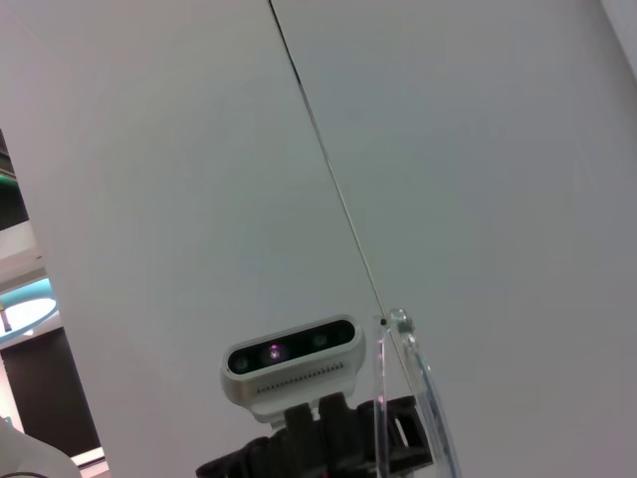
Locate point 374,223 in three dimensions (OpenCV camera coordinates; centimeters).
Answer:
(5.8, -2.0, 70.6)

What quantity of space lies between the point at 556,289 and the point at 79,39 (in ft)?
2.166

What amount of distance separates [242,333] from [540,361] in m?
0.343

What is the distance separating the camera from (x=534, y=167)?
2.246 feet

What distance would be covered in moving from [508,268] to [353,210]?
0.614ft

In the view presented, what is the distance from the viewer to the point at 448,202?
69.5cm

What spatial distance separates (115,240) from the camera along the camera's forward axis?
0.757 meters

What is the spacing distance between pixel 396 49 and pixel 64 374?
3076 mm

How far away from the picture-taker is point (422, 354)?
0.686m

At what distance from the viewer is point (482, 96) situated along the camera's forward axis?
0.697 meters

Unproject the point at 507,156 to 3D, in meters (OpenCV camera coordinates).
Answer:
(0.207, -0.095, 0.689)

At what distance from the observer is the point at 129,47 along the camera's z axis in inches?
30.20

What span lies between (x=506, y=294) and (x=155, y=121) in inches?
18.54

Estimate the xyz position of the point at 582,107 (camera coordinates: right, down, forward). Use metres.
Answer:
(0.288, -0.149, 0.682)

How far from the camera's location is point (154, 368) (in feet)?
2.422

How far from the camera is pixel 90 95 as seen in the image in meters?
0.774

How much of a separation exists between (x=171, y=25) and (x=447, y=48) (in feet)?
1.119

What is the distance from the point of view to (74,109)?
77.7cm
